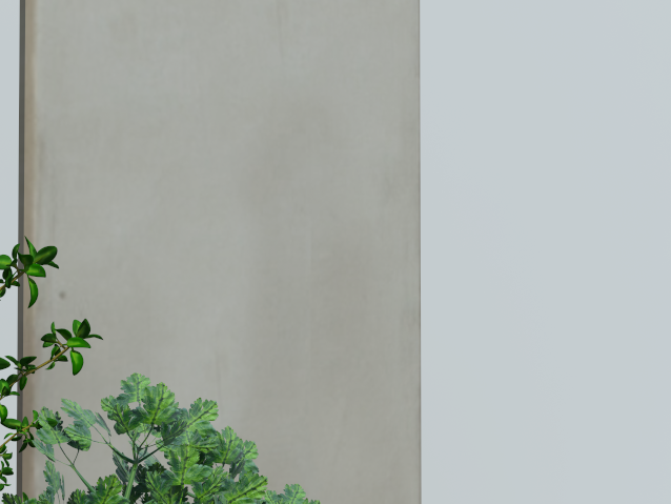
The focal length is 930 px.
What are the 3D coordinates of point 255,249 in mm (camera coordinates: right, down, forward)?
(-120, -4, 1381)

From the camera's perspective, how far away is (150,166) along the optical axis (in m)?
1.28

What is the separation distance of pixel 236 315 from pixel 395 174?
35 cm

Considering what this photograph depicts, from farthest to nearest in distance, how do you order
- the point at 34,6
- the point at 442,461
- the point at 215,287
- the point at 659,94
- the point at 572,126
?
1. the point at 659,94
2. the point at 572,126
3. the point at 442,461
4. the point at 215,287
5. the point at 34,6

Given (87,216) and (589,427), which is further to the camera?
(589,427)

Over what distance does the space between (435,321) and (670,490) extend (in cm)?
75

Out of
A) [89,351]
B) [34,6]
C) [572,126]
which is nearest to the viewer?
[34,6]

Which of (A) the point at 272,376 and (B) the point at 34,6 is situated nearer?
(B) the point at 34,6

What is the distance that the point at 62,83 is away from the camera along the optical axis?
3.97 feet

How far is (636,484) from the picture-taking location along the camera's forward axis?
1.99 m

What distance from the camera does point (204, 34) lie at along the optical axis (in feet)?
4.31

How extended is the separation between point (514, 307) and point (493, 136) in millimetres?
328

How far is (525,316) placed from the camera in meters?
1.80

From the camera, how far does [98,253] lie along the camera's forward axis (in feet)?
4.12

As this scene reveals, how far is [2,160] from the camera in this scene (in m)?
1.27

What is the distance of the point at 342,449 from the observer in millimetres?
1487

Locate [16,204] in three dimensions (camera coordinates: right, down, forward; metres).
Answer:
(-0.44, -0.07, 1.28)

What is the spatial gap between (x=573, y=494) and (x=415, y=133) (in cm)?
84

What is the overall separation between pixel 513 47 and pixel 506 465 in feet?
2.59

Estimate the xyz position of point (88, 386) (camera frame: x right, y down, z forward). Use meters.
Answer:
(-0.33, 0.18, 1.26)

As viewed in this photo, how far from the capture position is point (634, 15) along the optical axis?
75.4 inches

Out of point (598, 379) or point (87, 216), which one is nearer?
point (87, 216)

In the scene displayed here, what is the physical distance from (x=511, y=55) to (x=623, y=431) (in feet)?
2.67
